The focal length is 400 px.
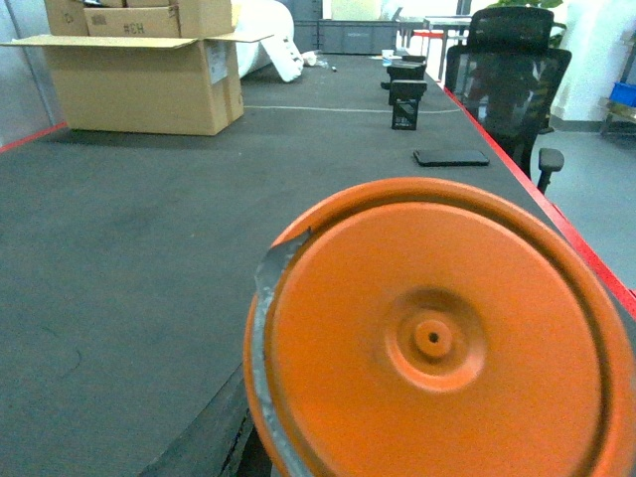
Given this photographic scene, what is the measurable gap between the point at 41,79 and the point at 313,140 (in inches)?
33.95

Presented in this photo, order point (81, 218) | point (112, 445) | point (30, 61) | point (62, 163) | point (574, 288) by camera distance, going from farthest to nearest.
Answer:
1. point (30, 61)
2. point (62, 163)
3. point (81, 218)
4. point (112, 445)
5. point (574, 288)

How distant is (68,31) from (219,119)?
0.45 meters

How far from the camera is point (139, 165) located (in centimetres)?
94.3

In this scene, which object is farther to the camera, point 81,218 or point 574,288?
point 81,218

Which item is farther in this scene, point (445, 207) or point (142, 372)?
point (142, 372)

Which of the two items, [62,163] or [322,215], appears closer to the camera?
[322,215]

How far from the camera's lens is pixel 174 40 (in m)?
0.97

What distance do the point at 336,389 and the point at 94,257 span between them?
645 mm

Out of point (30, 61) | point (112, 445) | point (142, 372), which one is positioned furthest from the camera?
point (30, 61)

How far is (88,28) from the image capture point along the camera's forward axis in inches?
41.63

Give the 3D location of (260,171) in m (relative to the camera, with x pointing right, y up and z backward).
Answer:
(-0.147, 0.176, -0.919)

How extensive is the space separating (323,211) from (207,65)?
44.27 inches

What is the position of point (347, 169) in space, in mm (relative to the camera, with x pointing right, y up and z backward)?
(52, 183, -931)

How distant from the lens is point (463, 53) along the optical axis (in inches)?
69.18

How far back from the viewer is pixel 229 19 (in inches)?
45.73

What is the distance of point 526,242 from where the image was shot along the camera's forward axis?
0.221 feet

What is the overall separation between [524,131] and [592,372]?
192.4 cm

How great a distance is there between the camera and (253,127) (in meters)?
1.21

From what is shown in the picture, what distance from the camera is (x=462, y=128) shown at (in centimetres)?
121.1

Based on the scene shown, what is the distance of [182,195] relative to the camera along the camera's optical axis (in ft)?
2.65

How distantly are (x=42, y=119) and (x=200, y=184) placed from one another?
0.74m

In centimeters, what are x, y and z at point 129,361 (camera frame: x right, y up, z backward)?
(-21.4, -12.5, -43.6)
